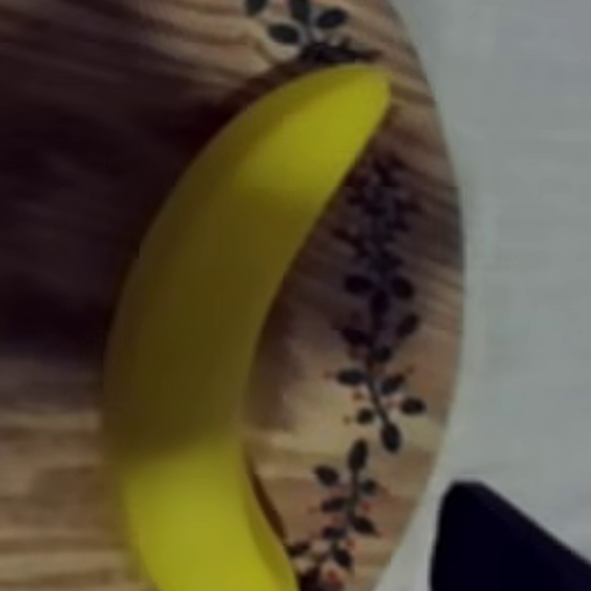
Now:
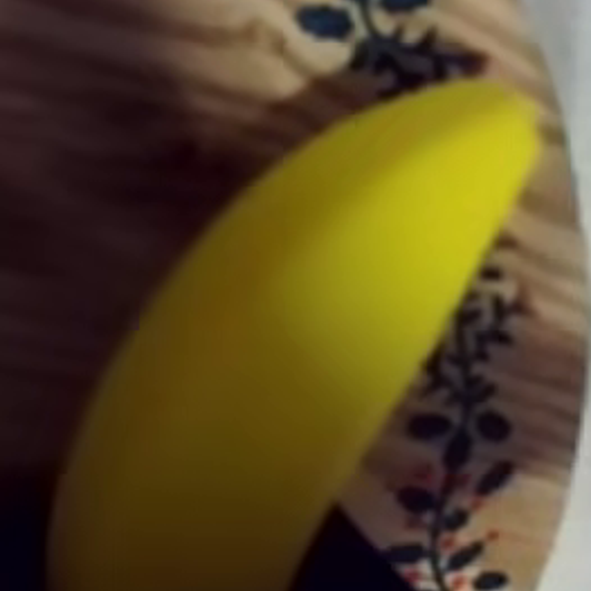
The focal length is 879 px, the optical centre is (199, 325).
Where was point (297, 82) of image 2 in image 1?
[267, 66]
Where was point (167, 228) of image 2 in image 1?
[194, 152]
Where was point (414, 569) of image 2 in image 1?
[357, 390]
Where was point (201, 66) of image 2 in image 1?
[214, 57]
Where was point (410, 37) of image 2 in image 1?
[334, 42]
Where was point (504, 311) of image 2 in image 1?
[402, 208]
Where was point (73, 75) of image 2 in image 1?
[142, 62]
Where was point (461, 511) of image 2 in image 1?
[386, 348]
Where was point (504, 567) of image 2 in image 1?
[421, 395]
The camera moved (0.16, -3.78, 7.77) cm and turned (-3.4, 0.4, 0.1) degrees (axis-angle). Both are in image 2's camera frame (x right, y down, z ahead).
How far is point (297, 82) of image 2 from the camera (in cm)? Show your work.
Match in image 1: (267, 66)
Lens distortion: too large to triangulate
Estimated depth ≈ 10.7 cm
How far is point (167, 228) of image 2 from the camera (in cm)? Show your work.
Match in image 1: (194, 152)
Lens distortion: small
Corrected for the turn = (194, 152) rotated by (3.4, -0.4, -0.1) degrees = (187, 97)
Disparity in y = 97 - 228 = -131 px
Pixels from centre = 97 - 325 = -228 px
Depth = (focal length * move down - pixels from centre * move ahead) / disparity = (879 * (-3.78) - (-228) * 7.77) / (-131) = (-3322.62 - (-1771.56)) / (-131) = -1551.06 / (-131) = 11.8 cm
